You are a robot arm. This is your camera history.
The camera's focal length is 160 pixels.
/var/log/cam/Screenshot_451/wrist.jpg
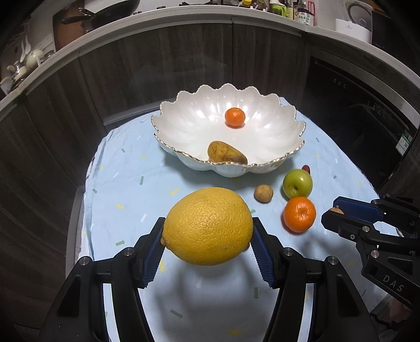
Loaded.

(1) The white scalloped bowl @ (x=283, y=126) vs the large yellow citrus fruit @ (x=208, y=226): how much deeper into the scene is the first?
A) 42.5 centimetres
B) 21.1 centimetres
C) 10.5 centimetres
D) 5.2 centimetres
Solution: B)
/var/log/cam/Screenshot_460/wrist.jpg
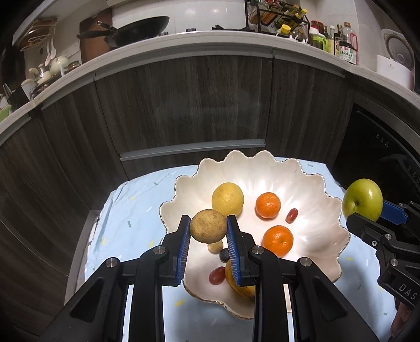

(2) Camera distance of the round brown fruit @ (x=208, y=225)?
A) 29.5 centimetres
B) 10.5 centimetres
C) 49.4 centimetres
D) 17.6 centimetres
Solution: B)
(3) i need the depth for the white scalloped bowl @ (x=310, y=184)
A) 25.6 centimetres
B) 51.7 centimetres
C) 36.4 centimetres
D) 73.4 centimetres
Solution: A)
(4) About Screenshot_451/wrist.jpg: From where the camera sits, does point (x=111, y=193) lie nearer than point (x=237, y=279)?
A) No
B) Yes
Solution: A)
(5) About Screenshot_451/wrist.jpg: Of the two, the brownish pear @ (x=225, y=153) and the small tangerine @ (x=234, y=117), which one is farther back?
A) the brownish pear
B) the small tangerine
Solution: B)
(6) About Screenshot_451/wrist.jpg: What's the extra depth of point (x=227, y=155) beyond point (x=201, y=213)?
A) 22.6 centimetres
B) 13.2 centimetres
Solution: B)
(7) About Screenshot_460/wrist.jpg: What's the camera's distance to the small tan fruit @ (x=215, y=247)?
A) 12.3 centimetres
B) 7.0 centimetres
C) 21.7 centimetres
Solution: C)
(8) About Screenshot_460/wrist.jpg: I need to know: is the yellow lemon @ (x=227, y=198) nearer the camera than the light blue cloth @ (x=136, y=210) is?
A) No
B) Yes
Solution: B)
